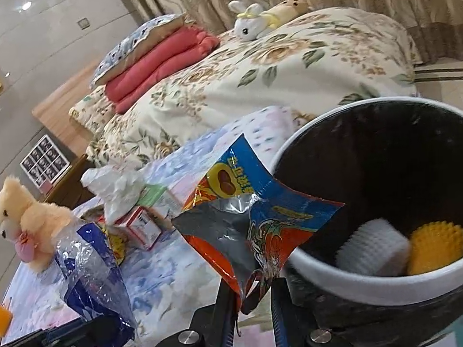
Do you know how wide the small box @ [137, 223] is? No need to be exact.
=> 0.03 m or so.
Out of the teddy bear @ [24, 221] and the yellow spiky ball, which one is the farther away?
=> Looks like the teddy bear.
